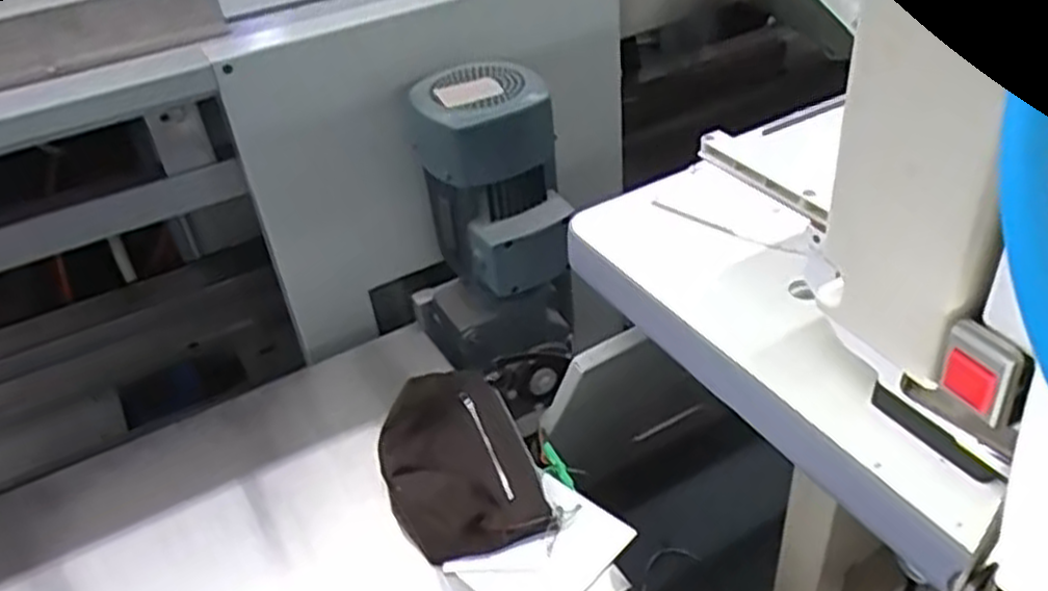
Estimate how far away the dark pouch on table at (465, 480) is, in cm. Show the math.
Endpoints: (426, 373), (490, 554)
Actual span ≈ 19.2 cm
Span in pixels = √((490 − 426)² + (554 − 373)²) = 192 px
Focal length ≈ 810 px
Depth = focal length × actual span / span in pixels = 810 × 19.2 / 192 = 81.0 cm
